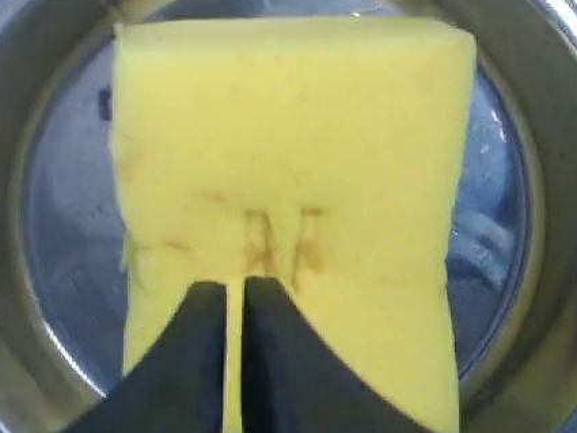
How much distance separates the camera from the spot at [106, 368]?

Close to 10.1 inches.

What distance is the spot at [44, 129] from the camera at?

I'd estimate 8.9 inches.

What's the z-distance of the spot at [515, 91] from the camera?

Maybe 9.3 inches.

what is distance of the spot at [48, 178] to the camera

The spot at [48, 178] sits about 9.1 inches away.

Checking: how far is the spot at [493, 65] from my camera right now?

The spot at [493, 65] sits about 9.2 inches away.

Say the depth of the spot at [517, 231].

Estimated at 10.0 inches.

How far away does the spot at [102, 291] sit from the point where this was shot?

Depth: 9.8 inches.

